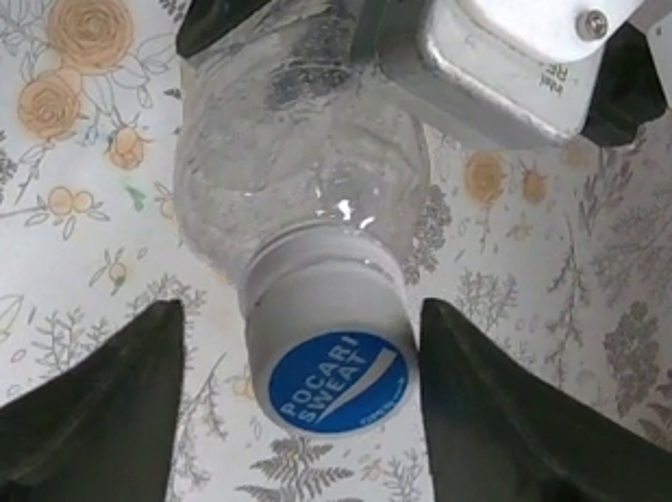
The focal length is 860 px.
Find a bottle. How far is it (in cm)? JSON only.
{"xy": [299, 164], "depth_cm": 17.2}
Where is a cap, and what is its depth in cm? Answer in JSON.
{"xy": [333, 355], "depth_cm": 14.4}
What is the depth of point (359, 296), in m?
0.146
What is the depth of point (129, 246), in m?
0.401
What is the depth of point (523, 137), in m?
0.159
